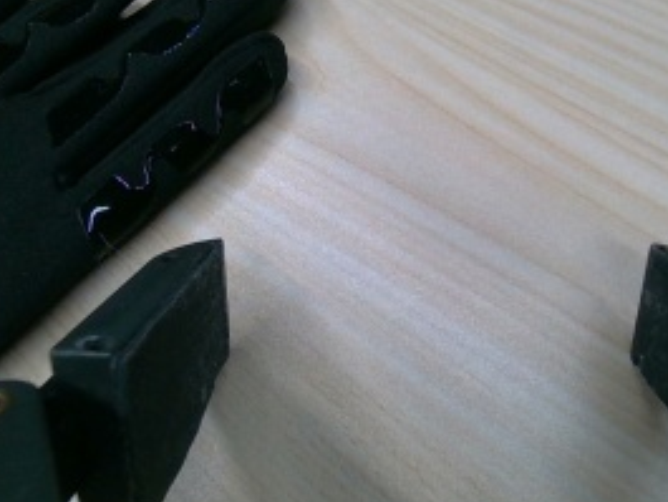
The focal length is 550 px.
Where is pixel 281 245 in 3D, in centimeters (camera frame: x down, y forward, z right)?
(-0.1, 11.8, -1.1)

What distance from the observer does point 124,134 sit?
126 mm

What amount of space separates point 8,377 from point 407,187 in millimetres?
88

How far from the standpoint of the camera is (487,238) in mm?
115

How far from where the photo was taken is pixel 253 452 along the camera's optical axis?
0.100 metres

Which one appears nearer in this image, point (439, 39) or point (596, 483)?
point (596, 483)

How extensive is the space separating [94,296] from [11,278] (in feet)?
0.049

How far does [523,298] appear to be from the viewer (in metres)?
0.108

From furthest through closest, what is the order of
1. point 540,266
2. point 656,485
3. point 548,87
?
point 548,87 > point 540,266 > point 656,485

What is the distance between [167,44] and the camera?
13.2cm

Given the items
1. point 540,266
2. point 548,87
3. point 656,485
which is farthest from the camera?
point 548,87

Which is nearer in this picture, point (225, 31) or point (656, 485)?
point (656, 485)

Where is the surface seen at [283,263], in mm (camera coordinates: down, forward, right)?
(3, 116, -10)

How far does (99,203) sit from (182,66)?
0.126ft

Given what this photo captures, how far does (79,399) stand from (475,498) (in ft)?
0.213

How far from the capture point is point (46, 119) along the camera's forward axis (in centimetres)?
12.2

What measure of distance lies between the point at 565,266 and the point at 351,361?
0.159ft

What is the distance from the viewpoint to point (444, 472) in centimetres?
9.5

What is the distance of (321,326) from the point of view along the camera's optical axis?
0.359 feet

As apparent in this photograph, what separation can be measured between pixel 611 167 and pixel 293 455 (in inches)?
3.64

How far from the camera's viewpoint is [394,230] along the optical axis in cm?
11.8

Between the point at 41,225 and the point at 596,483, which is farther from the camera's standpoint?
the point at 41,225

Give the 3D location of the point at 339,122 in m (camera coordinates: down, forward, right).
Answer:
(-0.031, 0.133, 0.002)
